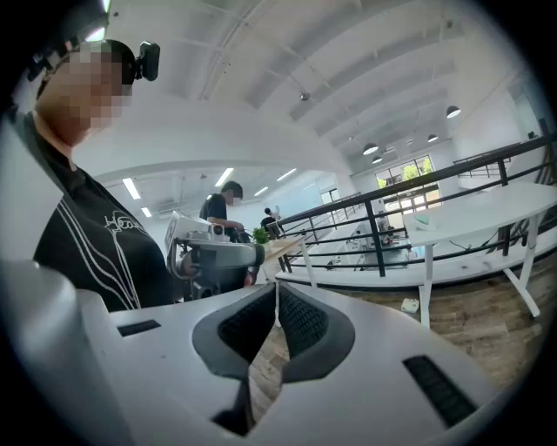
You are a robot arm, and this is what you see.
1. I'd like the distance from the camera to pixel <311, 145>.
Estimated at 386.9 centimetres.
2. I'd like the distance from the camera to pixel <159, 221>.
Estimated at 406.3 centimetres.
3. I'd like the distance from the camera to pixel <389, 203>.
Estimated at 539.5 centimetres.
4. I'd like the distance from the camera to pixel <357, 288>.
Estimated at 126.9 centimetres.
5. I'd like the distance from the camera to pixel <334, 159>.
Estimated at 500.1 centimetres.
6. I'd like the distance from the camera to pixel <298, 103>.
Estimated at 277.5 centimetres.
